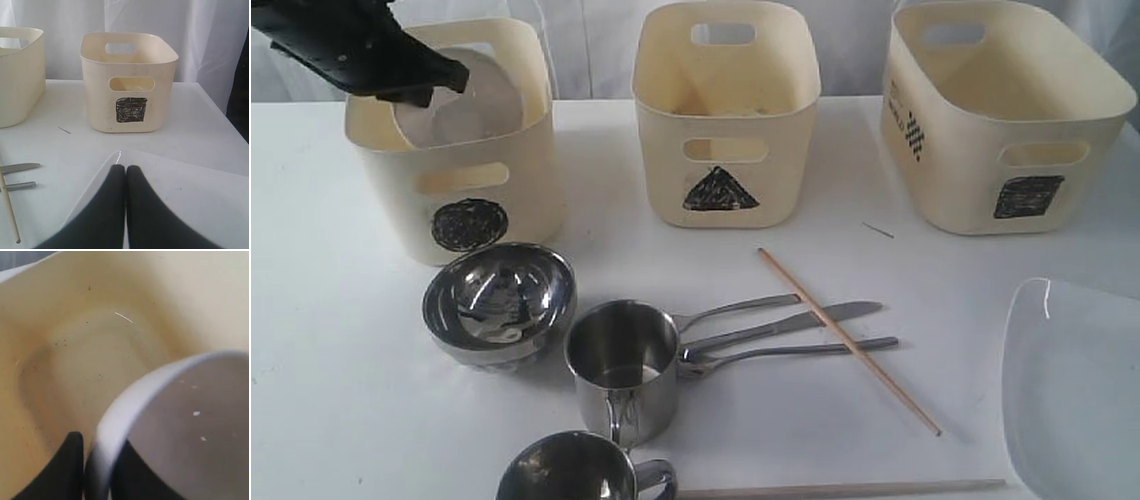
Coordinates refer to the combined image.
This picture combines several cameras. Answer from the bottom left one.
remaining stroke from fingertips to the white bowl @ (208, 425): 4 cm
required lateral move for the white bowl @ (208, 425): Right
